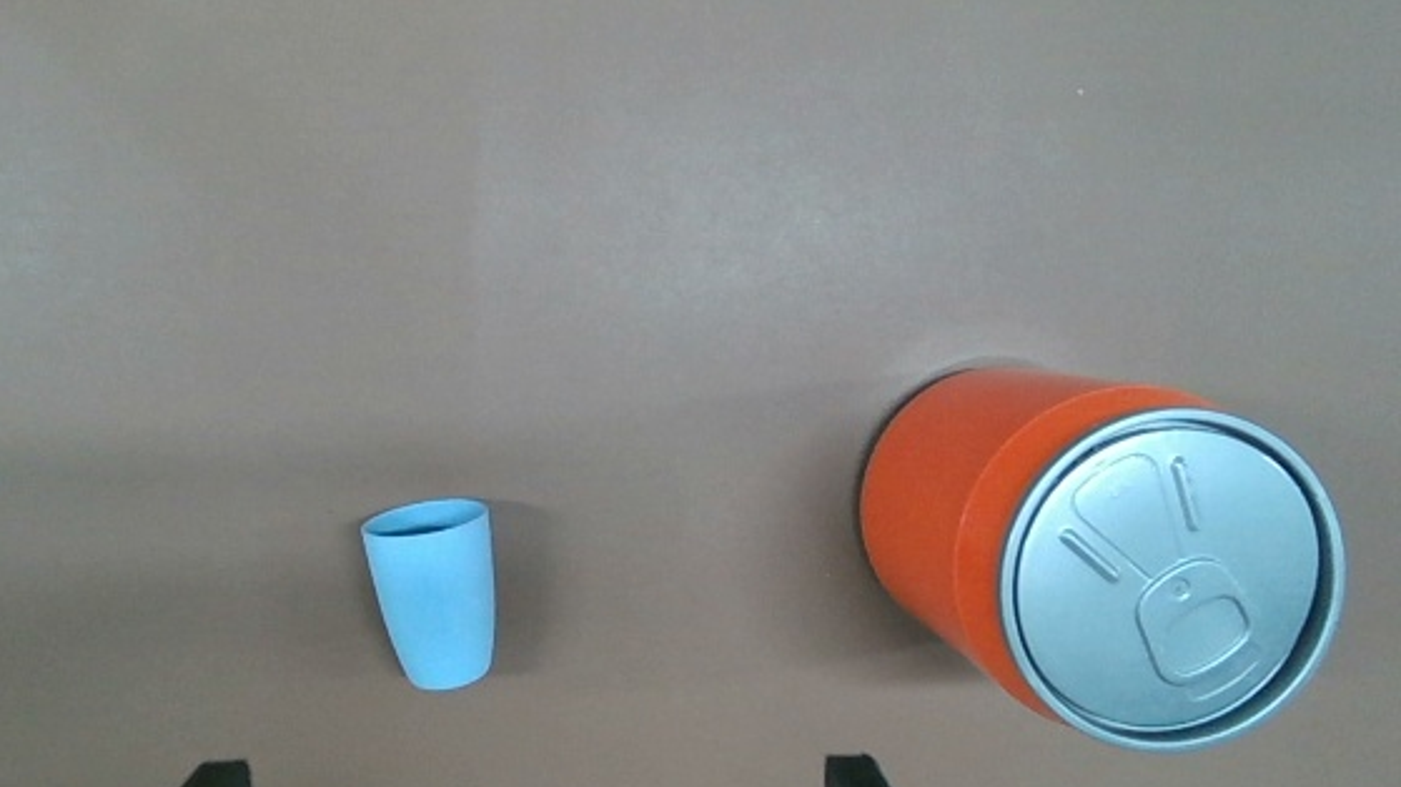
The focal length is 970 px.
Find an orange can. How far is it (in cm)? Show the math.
Position in the image: (1114, 542)
Edge pixels: (1023, 701), (1178, 391)
Apparent span = sqrt((1178 - 1023)^2 + (701 - 391)^2) = 347 px
Real span: about 16.9 cm
Distance = focal length * real span / apparent span = 970 * 16.9 / 347 = 47.2 cm
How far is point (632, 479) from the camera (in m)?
0.652
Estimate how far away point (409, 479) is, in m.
0.648
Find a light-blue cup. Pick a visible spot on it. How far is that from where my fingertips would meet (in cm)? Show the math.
Where the fingertips would meet: at (541, 773), depth: about 16.4 cm
Light-blue cup: at (429, 552), depth: about 58.6 cm
Ahead = object depth - fingertip depth = 58.6 - 16.4 = 42.2 cm
Right of the fingertips: about -9.5 cm
Down from the fingertips: about 2.0 cm
Straight-line distance = sqrt(ahead^2 + right^2 + down^2) = sqrt(42.2^2 + (-9.5)^2 + 2.0^2) = 43.3 cm
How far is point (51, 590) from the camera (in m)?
0.650
